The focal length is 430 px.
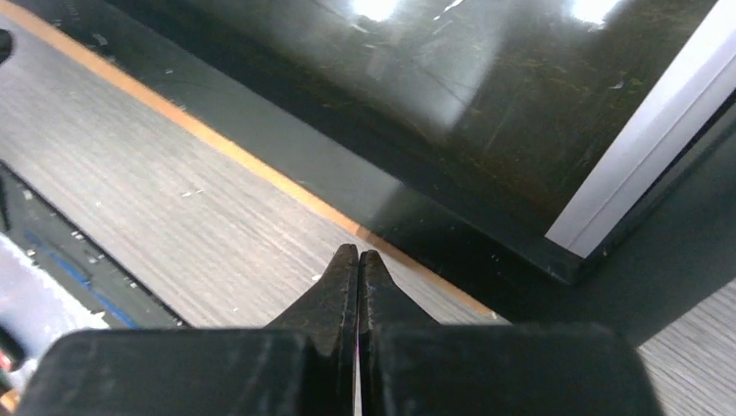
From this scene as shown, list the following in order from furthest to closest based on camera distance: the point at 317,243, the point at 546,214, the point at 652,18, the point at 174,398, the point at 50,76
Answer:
the point at 50,76, the point at 317,243, the point at 546,214, the point at 652,18, the point at 174,398

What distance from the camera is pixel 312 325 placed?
81 mm

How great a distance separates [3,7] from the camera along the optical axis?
19.2cm

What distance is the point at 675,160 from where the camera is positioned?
9.4cm

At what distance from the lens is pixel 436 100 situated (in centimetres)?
11.6

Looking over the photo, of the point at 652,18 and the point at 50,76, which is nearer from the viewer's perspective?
the point at 652,18

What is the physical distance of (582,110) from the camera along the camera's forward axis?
99 mm

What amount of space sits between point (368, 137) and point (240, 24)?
58 millimetres

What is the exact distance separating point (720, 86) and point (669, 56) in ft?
0.037

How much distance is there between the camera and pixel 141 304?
12.09 inches

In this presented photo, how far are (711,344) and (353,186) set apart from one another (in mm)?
107

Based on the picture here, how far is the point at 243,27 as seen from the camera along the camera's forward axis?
13.8 centimetres

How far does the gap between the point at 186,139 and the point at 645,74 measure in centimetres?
16.8

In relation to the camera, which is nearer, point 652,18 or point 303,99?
point 652,18

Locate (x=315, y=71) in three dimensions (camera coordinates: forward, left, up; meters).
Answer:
(0.132, 0.017, 0.042)

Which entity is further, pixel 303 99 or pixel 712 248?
pixel 303 99

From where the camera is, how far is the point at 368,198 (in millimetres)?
131

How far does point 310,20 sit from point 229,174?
82mm

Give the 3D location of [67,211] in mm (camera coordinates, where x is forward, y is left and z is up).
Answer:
(298, 214, -3)

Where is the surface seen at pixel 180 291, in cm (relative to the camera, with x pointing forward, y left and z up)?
(26.4, 11.7, -5.2)

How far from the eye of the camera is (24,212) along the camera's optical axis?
0.342m

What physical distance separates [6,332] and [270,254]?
694mm

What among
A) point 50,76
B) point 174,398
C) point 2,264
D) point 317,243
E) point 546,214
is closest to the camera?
point 174,398
